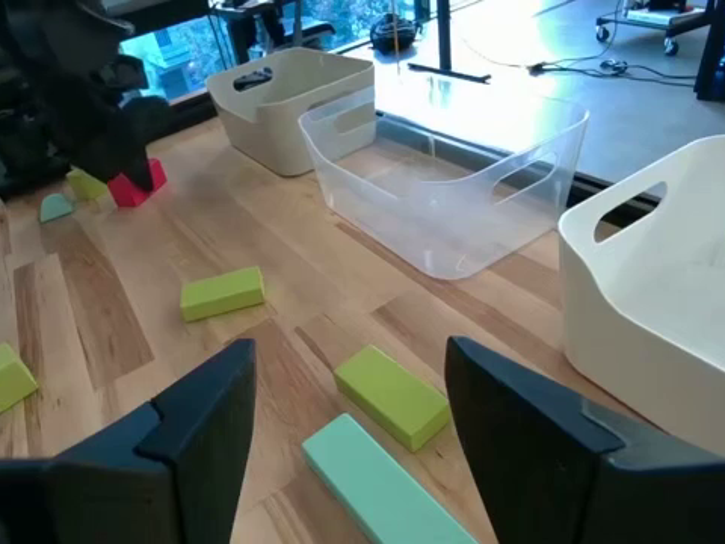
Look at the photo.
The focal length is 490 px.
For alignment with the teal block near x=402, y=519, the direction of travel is right.
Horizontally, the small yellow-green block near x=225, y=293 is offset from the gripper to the left.
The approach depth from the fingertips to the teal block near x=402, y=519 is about 0.060 m.
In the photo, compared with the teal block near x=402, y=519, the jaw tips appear higher.
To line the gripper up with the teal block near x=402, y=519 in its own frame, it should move 0.028 m right and 0.113 m down.
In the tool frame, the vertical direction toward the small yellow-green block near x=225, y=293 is down.
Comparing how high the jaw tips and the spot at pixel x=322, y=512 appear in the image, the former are higher.
